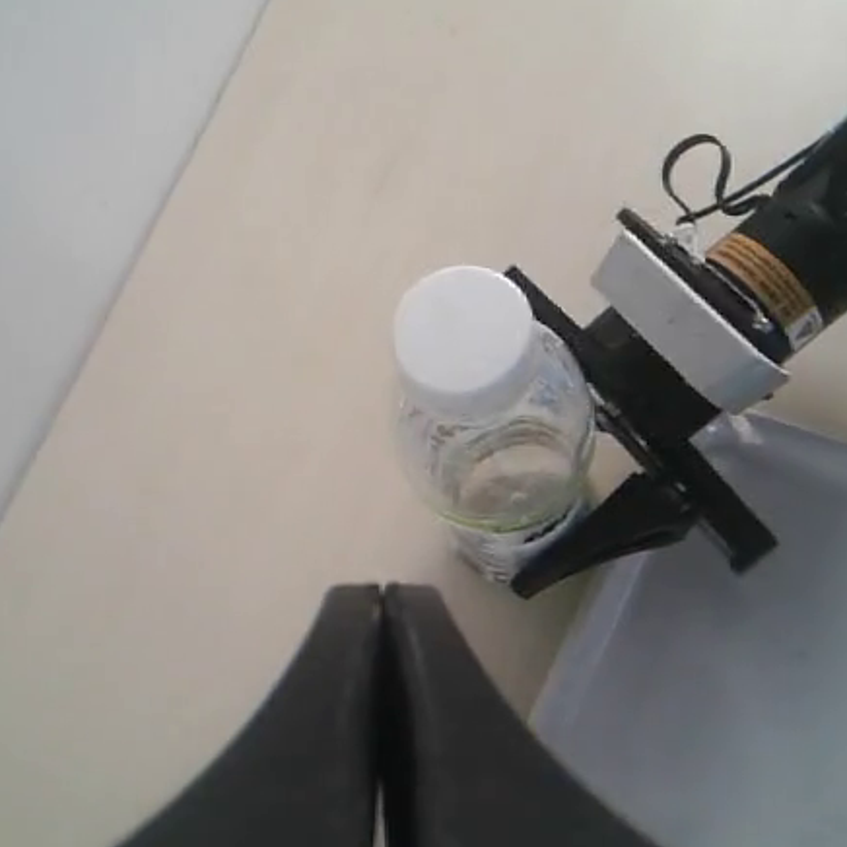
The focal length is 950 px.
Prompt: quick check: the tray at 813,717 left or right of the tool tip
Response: right

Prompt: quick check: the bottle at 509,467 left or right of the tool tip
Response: right

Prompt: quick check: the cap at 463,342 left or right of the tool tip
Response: right

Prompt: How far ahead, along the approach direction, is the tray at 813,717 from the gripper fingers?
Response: 22.7 centimeters

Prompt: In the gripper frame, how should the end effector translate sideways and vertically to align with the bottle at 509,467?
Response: right: 3.9 centimeters, then down: 5.3 centimeters

